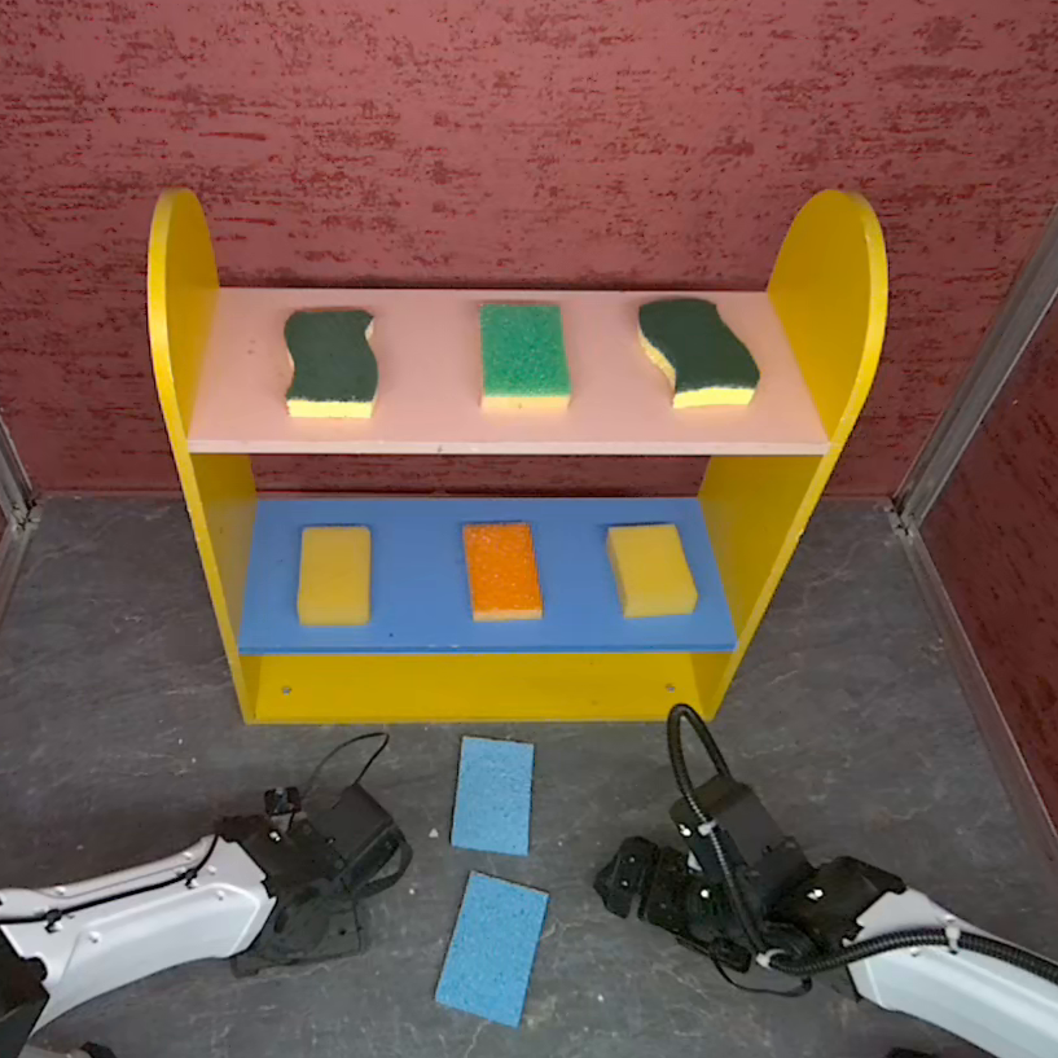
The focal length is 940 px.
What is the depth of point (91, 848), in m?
0.939
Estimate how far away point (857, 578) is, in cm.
115.8
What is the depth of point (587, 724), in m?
1.021
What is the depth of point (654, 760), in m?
1.009
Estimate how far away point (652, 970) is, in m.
0.864
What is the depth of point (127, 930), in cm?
51.4
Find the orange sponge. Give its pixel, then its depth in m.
(504, 578), 0.943 m
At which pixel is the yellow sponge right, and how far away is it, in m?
(655, 576), 0.937 m
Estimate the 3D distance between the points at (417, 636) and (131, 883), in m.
0.434
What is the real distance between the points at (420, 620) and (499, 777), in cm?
18.9
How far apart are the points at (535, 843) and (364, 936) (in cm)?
21.2
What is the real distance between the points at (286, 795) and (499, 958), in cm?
24.6
